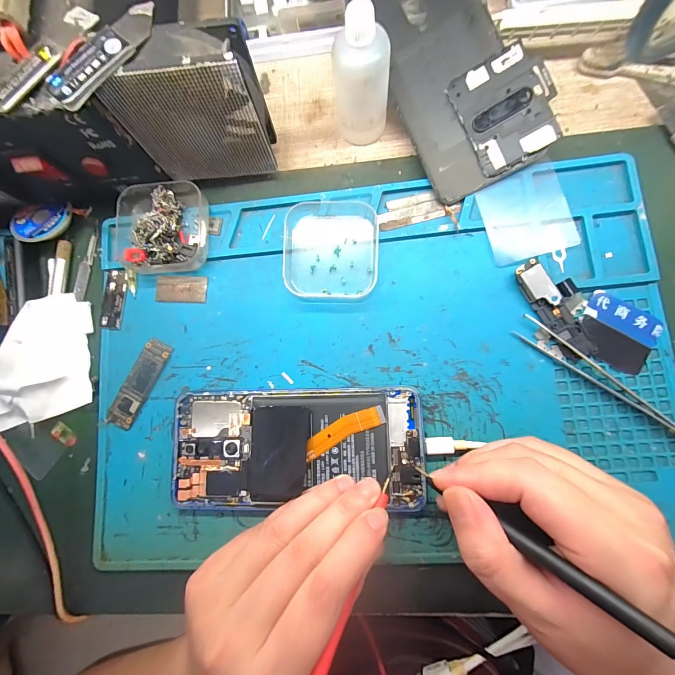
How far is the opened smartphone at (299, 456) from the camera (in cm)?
20.6
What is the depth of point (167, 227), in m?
0.217
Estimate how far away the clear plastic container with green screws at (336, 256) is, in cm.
22.4
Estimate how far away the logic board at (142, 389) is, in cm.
22.6
